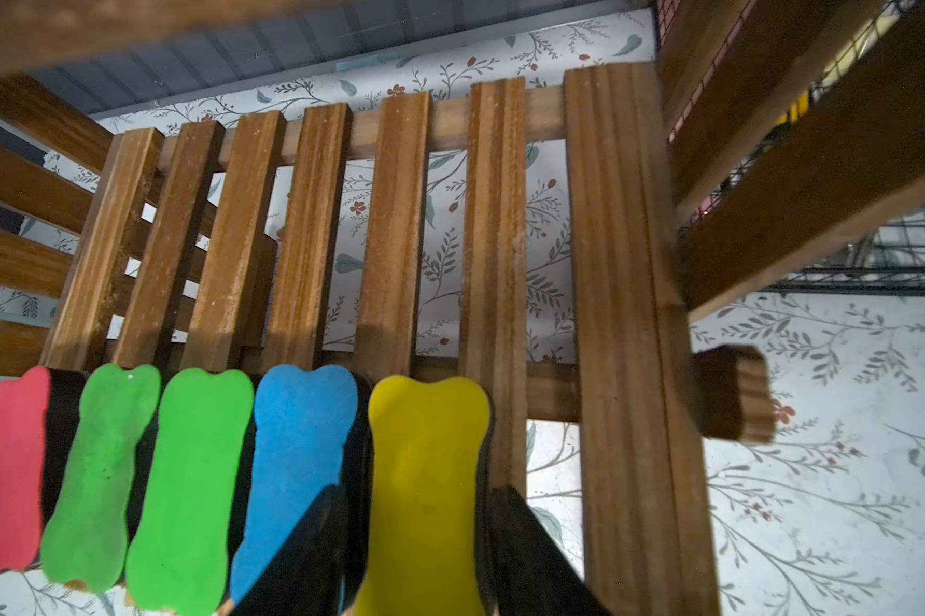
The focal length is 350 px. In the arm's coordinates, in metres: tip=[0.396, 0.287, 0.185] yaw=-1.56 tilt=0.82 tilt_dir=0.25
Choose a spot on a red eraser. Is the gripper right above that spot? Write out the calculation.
Red eraser: pixel (6, 525)
Going straight down, the gripper lands at: (423, 503)
Offset right in the image ≈ -0.161 m
Offset up in the image ≈ -0.015 m
Image right, in the arm's axes = (cos(yaw), sin(yaw)) = (cos(-1.56), sin(-1.56)) = (0.011, -1.000)
Image up, in the arm's axes = (-sin(yaw), cos(yaw)) = (1.000, 0.011)
Move = offset right × image right + offset up × image up = -0.161 × (0.011, -1.000) + (-0.015) × (1.000, 0.011) = (-0.017, 0.161) m
Target = tip + move = (0.396, 0.287) + (-0.017, 0.161) = (0.379, 0.448) m
Distance to move = √((-0.017)² + 0.161²) = 0.162 m
Lined up (within 0.02 m)? 0.162 ≥ 0.02, so no
